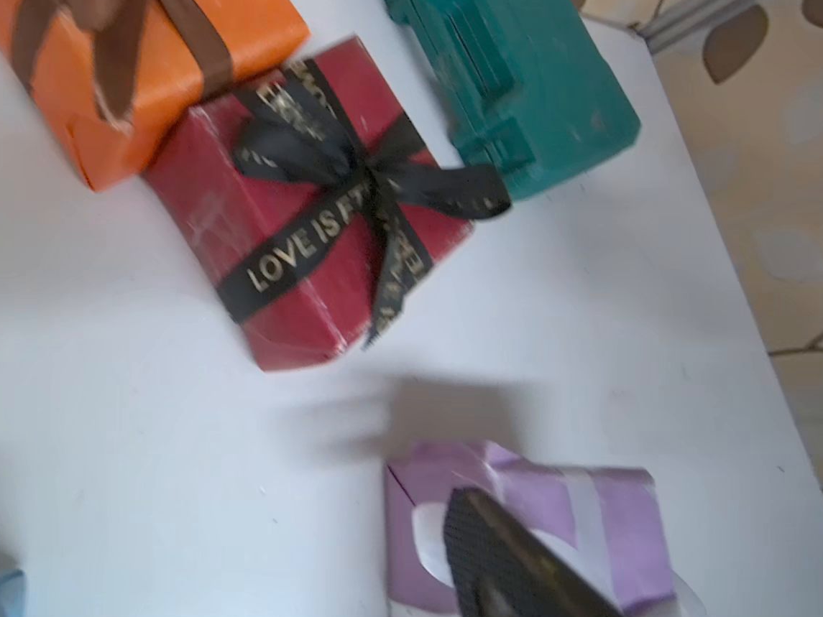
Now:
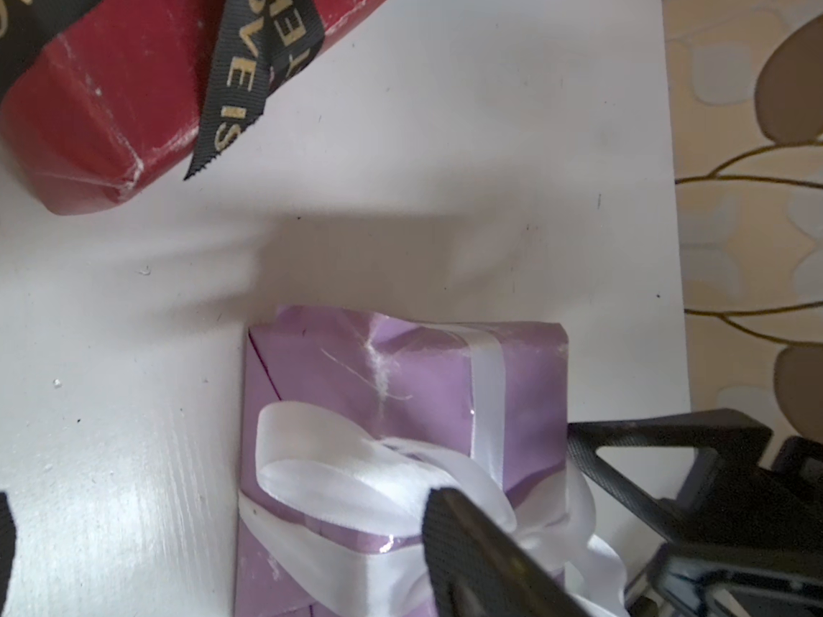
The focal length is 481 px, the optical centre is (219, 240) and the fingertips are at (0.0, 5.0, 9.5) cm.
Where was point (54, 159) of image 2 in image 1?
[293, 339]
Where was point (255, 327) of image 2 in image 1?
[392, 461]
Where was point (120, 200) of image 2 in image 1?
[326, 362]
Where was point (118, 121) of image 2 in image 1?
[333, 319]
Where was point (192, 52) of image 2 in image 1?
[365, 281]
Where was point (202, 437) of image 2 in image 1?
[357, 551]
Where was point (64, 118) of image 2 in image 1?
[303, 318]
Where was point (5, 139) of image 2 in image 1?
[255, 327]
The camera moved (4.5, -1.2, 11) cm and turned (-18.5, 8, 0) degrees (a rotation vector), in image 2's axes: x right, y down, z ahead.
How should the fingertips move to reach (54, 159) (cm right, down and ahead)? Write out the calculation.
Match in image 1: (293, 339)
Lens distortion: small
Corrected for the turn = (293, 339) rotated by (18.5, -8, 0) degrees = (224, 182)
Disparity in x = 224 - 54 = 170 px
Pixels from centre = 224 - 219 = 5 px
Depth = (focal length × move right - pixels from centre × move ahead) / disparity = (481 × 4.5 - 5 × 11) / 170 = (2164.5 - 55) / 170 = 2109.5 / 170 = 12.4 cm
Right of the camera = (x - centre x) × depth / focal length = (54 - 219) × 12.4 / 481 = -4.3 cm
Down from the camera = (y - centre y) × depth / focal length = (159 - 240) × 12.4 / 481 = -2.1 cm
Offset = (right, down, depth) - fingertips = (-4.3, -2.1, 12.4) - (0.0, 5.0, 9.5) = (-4.3, -7.1, 2.9) cm
Would the fingertips close on that exact spot? no
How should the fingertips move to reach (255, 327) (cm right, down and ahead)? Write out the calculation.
Match in image 1: (392, 461)
Lens distortion: small
Corrected for the turn = (392, 461) rotated by (18.5, -8, 0) degrees = (308, 287)
Disparity in x = 308 - 255 = 53 px
Pixels from centre = 308 - 219 = 89 px
Depth = (focal length × move right - pixels from centre × move ahead) / disparity = (481 × 4.5 - 89 × 11) / 53 = (2164.5 - 979) / 53 = 1185.5 / 53 = 22.4 cm
Right of the camera ≈ 1.7 cm
Down from the camera ≈ 3.8 cm
Offset = (right, down, depth) - fingertips = (1.7, 3.8, 22.4) - (0.0, 5.0, 9.5) = (1.7, -1.2, 12.9) cm
Would the fingertips close on that exact spot? no
